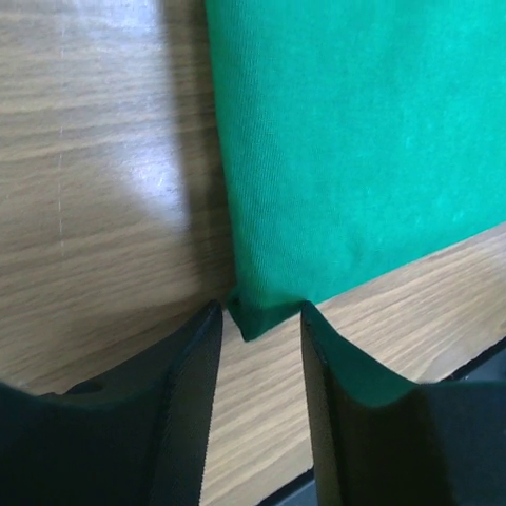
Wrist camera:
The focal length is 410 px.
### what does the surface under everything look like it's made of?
wood or wood-look laminate

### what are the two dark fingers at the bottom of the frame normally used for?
gripping and picking things up

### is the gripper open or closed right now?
The gripper is partly open, with a gap between its two fingertips.

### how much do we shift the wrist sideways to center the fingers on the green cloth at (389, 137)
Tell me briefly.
Roughly 4.6 cm to the right.

